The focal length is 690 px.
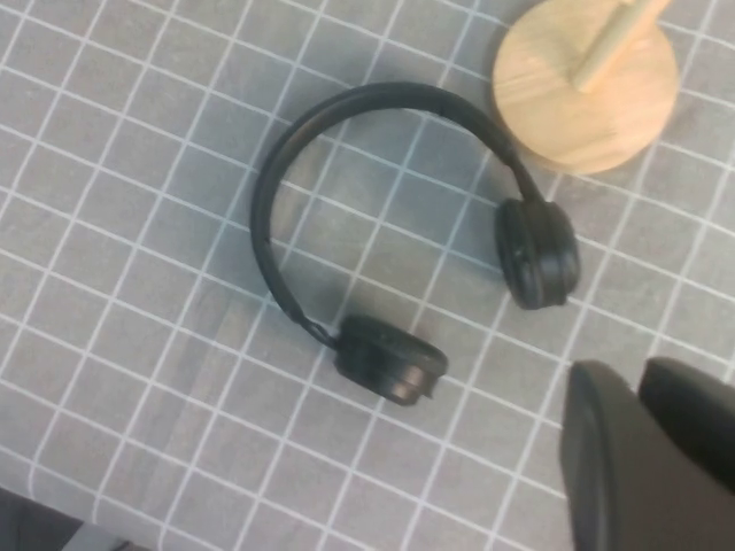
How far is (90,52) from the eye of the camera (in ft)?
1.61

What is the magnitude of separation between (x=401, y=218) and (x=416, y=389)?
4.73 inches

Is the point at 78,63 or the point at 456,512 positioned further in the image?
the point at 78,63

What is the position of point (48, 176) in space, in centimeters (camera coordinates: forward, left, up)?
(48.3, 21.4, 7.4)

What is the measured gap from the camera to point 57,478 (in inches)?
18.10

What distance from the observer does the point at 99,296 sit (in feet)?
1.55

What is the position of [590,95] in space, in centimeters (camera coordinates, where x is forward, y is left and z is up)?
(45.1, -15.0, 12.1)

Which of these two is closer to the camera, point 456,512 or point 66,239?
point 456,512

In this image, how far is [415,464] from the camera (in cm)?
44.8

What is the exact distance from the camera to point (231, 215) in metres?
0.47

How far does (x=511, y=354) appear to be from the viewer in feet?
1.49

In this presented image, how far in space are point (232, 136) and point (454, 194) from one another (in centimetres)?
15.7

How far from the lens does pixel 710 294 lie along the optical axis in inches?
17.75

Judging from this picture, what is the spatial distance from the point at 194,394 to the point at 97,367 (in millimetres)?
68

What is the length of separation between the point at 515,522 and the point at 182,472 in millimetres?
216

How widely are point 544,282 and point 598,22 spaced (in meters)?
0.18

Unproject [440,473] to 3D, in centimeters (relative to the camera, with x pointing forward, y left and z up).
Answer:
(44.6, -5.3, -12.2)

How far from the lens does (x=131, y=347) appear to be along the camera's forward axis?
46.6cm

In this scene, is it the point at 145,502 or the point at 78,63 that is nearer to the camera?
the point at 145,502

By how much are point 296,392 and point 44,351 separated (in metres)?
0.17

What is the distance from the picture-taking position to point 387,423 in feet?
1.48
